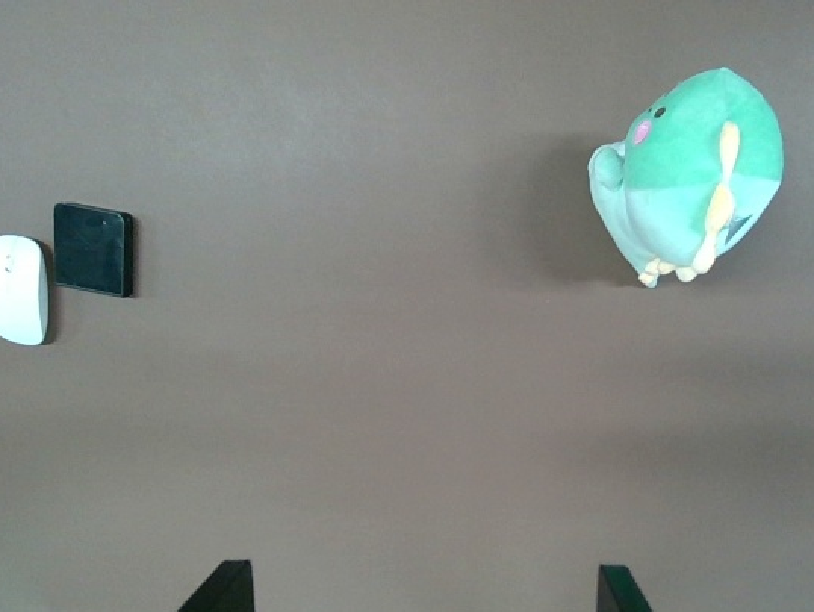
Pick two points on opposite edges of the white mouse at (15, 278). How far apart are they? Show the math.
Real size ~ 11.0 cm
Opposite edges: (15, 235), (15, 341)
Apparent size = 341 - 235 = 106 px
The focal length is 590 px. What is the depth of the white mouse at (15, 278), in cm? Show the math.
Depth = focal length * real size / apparent size = 590 * 11.0 / 106 = 61.2 cm
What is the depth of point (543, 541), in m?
0.642
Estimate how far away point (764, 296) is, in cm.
56.3
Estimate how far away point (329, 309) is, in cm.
59.5
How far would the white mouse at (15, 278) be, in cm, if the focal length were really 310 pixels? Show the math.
Depth = focal length * real size / apparent size = 310 * 11.0 / 106 = 32.2 cm
